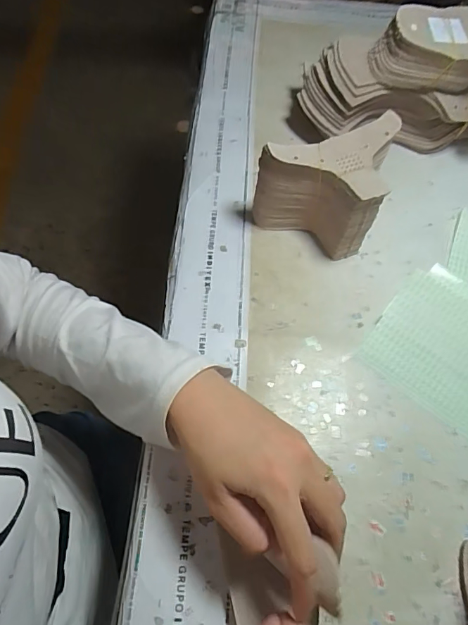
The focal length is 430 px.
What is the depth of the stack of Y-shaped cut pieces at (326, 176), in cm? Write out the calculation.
Opposite edges: (254, 190), (388, 189)
Real span ≈ 12.5 cm
Apparent span = sqrt((388 - 254)^2 + (190 - 189)^2) = 134 px
Depth = focal length * real span / apparent span = 430 * 12.5 / 134 = 40.1 cm
